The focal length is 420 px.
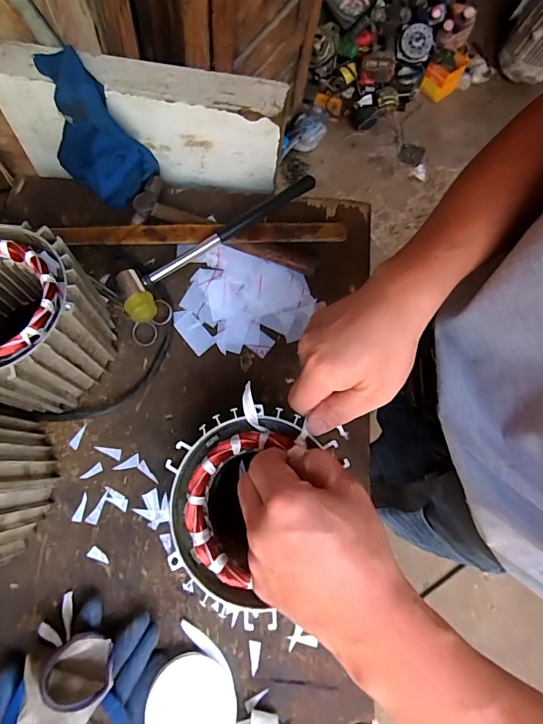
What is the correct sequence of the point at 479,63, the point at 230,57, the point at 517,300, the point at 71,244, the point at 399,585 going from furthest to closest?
the point at 479,63 → the point at 230,57 → the point at 71,244 → the point at 517,300 → the point at 399,585

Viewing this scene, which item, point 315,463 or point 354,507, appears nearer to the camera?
point 354,507

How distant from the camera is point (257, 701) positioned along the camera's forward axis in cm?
41.8

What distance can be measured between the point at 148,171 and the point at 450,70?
1.117 meters

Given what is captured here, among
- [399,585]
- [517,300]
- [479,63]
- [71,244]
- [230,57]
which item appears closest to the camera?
[399,585]

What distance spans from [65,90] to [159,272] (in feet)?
0.701

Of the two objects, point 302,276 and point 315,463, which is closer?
point 315,463

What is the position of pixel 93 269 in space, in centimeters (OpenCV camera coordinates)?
(-21.5, -11.4, 48.3)

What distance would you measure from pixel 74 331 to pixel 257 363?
0.206 m

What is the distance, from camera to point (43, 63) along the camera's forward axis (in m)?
0.400

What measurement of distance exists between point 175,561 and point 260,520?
3.69 inches

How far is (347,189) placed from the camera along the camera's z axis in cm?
128.8

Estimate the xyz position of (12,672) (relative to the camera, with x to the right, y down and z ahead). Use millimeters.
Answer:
(-222, 259, 384)

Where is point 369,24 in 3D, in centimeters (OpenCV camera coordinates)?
(27.4, -95.2, 108.8)

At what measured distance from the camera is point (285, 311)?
1.651 ft

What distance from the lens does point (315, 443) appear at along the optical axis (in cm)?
34.5

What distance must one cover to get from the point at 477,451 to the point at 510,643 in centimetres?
112.5

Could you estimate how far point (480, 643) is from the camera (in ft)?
3.873

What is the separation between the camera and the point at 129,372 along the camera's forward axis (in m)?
0.468

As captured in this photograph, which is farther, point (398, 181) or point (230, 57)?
point (398, 181)

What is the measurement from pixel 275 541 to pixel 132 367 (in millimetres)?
280

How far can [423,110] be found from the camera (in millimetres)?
1257

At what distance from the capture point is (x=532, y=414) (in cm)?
29.8
